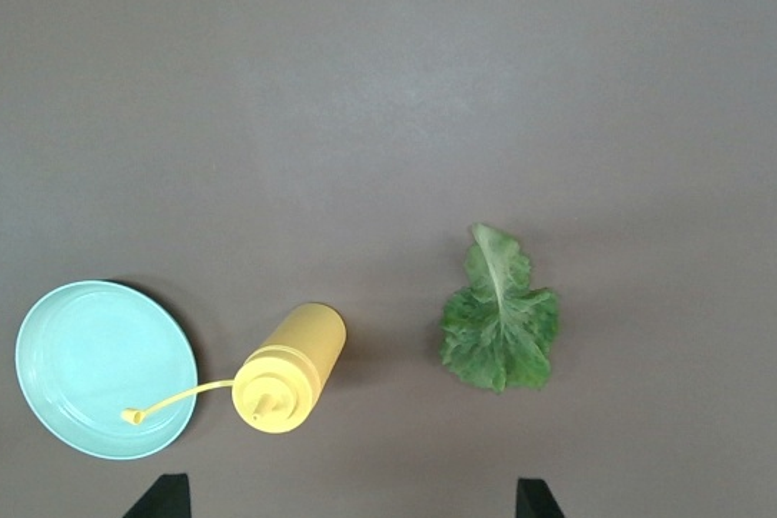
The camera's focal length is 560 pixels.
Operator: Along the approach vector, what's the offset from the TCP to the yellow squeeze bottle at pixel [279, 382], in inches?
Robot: 9.2
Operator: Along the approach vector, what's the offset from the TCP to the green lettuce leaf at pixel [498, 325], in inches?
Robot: 14.5
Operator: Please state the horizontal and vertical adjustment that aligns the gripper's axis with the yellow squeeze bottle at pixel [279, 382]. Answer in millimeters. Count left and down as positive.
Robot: [+71, +36]
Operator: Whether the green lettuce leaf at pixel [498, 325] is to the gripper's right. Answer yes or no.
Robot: Yes
